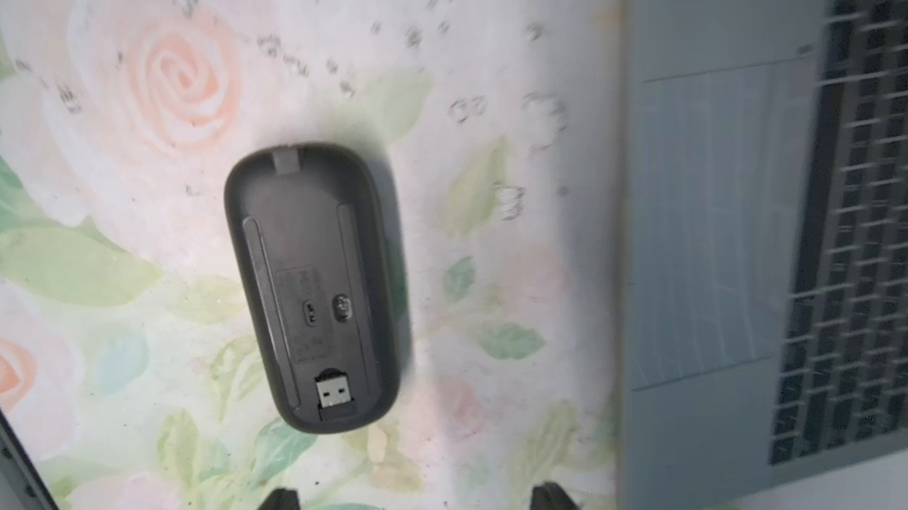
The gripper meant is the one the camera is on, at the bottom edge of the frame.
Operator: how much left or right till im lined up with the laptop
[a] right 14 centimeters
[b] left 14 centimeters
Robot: [a]
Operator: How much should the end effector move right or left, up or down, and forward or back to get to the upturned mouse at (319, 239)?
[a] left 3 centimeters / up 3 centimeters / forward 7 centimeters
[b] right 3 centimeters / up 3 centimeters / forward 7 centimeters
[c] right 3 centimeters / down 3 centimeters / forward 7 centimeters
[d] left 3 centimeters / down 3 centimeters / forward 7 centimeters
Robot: [a]
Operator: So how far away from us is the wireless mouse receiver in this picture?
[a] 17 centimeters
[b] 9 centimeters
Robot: [a]
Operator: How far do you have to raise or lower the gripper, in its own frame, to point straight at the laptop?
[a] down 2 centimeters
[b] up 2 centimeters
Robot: [b]
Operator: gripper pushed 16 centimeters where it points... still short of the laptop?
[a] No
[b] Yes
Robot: [a]
